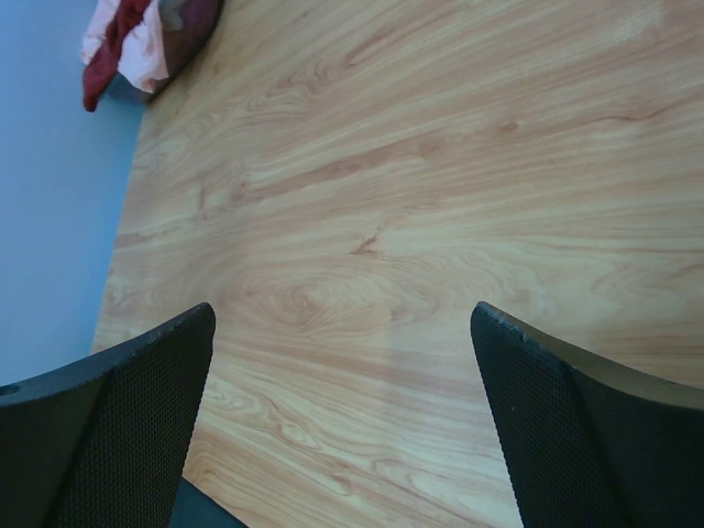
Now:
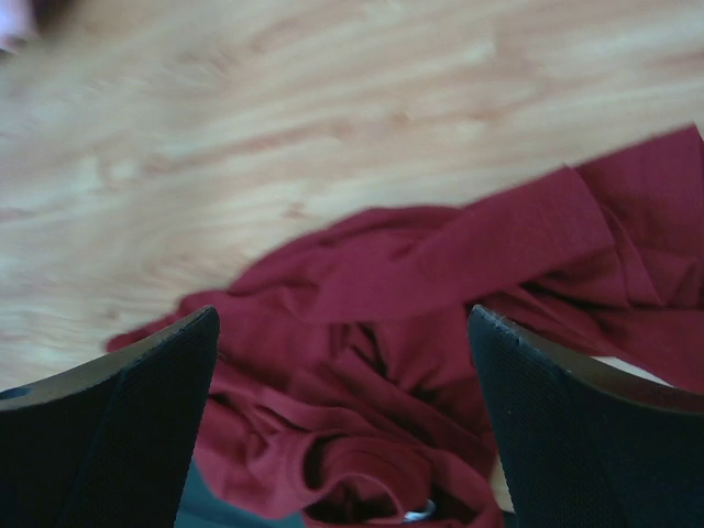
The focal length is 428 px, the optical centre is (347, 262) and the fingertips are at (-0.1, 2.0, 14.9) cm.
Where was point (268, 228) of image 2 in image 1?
[335, 266]
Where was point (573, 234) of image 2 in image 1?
out of view
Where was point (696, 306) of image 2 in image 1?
out of view
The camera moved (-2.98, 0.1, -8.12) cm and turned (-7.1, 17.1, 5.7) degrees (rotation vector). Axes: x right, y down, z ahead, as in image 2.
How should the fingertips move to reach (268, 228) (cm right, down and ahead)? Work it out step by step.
In image 1: (335, 266)
Lens distortion: small
Corrected for the turn = (335, 266) rotated by (7.1, -17.1, -5.7) degrees = (199, 219)
Disparity in x = 199 - 268 = -69 px
Pixels from centre = 199 - 347 = -148 px
Depth = (focal length × move right - pixels from centre × move ahead) / disparity = (428 × (-2.98) - (-148) × (-8.12)) / (-69) = (-1275.44 - 1201.76) / (-69) = -2477.2 / (-69) = 35.9 cm
Right of the camera = (x - centre x) × depth / focal length = (268 - 347) × 35.9 / 428 = -6.6 cm
Down from the camera = (y - centre y) × depth / focal length = (228 - 262) × 35.9 / 428 = -2.9 cm
Offset = (right, down, depth) - fingertips = (-6.6, -2.9, 35.9) - (-0.1, 2.0, 14.9) = (-6.5, -4.9, 21.0) cm
Between the fingers? no
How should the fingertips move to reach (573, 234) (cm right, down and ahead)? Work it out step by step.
In image 1: out of view, so can't triangulate
Depth ≈ 21.6 cm
Right of the camera ≈ 11.6 cm
Down from the camera ≈ -1.4 cm
Offset = (right, down, depth) - fingertips = (11.6, -1.4, 21.6) - (-0.1, 2.0, 14.9) = (11.7, -3.4, 6.7) cm
Between the fingers? no
